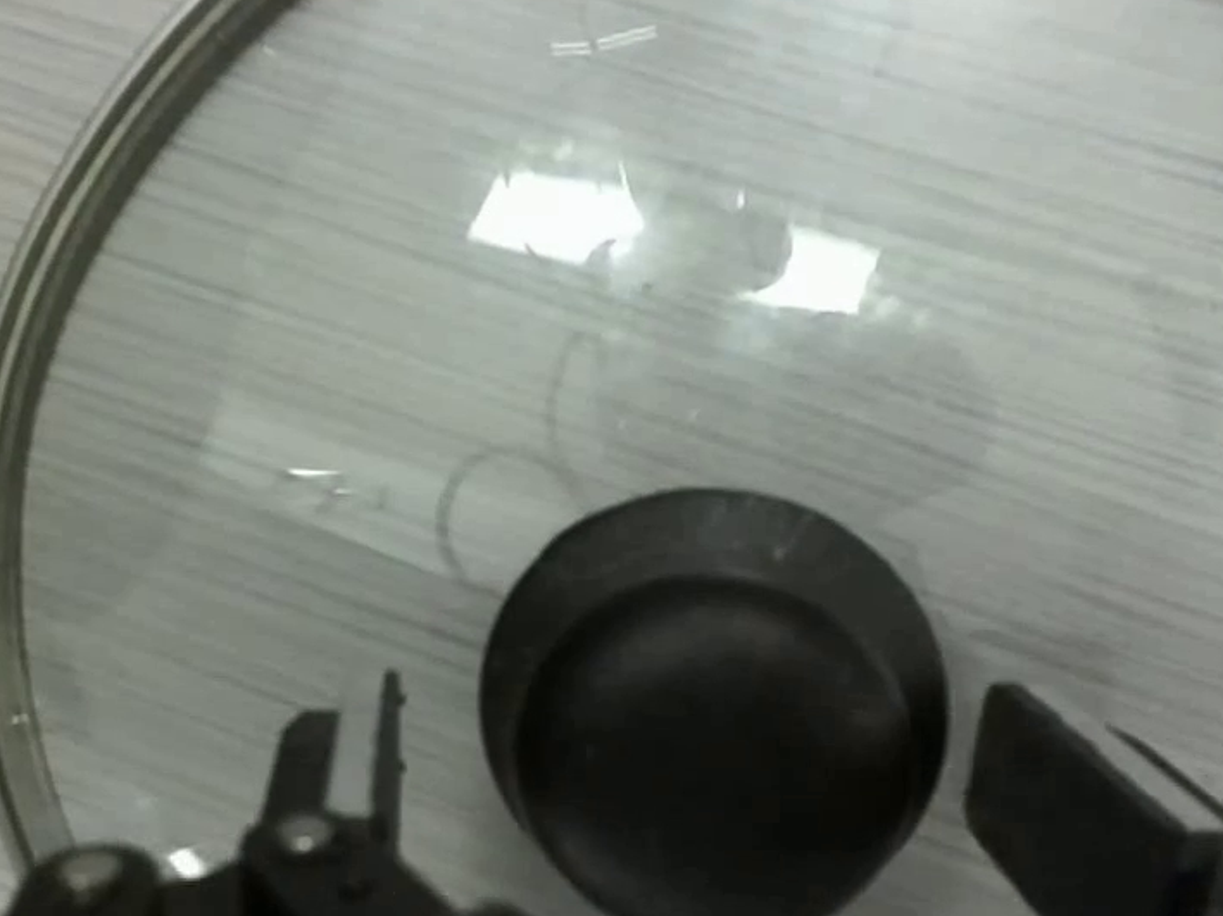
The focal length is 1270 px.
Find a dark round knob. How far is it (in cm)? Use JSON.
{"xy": [713, 680], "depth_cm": 14.4}
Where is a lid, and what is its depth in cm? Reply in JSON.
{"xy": [1011, 263], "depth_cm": 17.6}
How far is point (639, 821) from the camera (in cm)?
14.8
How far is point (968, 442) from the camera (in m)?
0.182
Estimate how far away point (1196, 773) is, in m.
0.185
